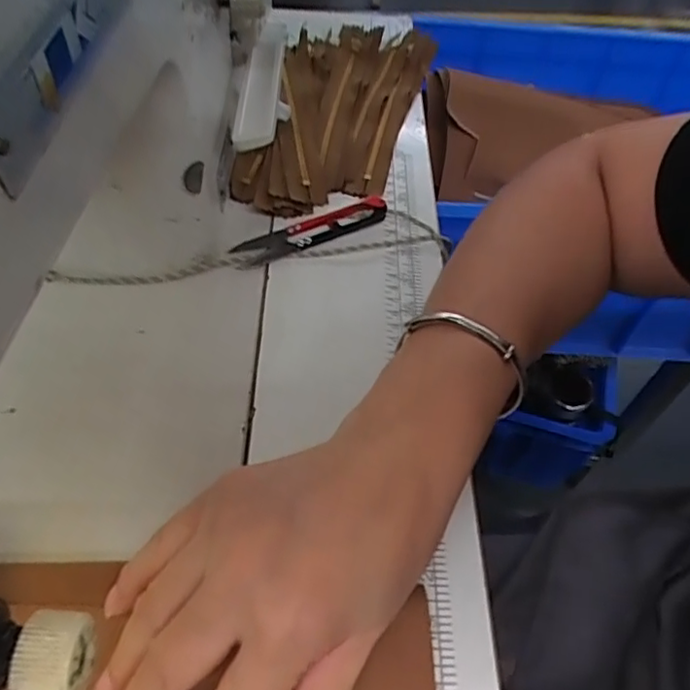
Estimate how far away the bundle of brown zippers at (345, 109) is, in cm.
46.4
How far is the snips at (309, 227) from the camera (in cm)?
39.0
